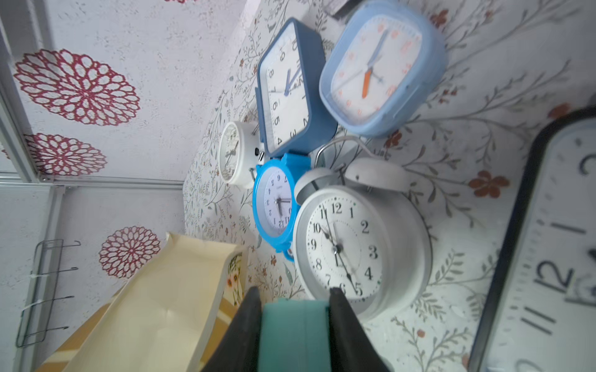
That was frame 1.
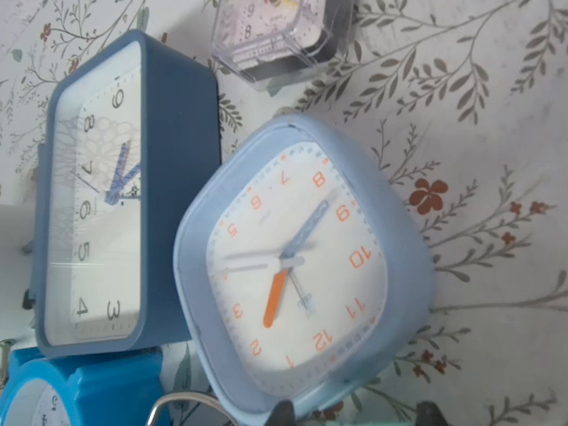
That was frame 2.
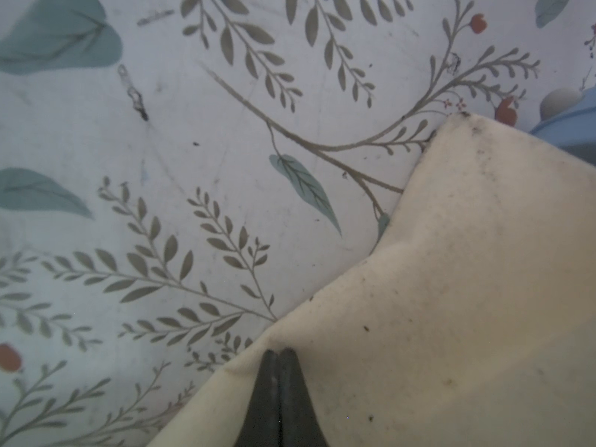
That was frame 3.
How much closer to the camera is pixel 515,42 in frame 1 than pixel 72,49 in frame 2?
21.6 centimetres.
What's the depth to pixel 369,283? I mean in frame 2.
Approximately 11.6 centimetres.
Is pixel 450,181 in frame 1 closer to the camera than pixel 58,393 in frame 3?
No.
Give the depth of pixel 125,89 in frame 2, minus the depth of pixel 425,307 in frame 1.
5.3 centimetres.
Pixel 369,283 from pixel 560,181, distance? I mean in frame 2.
Approximately 7.2 centimetres.
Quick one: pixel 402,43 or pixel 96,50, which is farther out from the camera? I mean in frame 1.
Pixel 96,50.
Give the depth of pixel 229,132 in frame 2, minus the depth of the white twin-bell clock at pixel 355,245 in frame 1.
3.8 centimetres.
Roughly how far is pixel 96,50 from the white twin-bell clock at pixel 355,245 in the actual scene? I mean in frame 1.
Approximately 62.2 centimetres.
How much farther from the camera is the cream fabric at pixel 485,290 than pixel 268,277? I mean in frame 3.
Approximately 2.1 centimetres.
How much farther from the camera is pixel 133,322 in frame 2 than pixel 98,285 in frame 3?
11.7 centimetres.
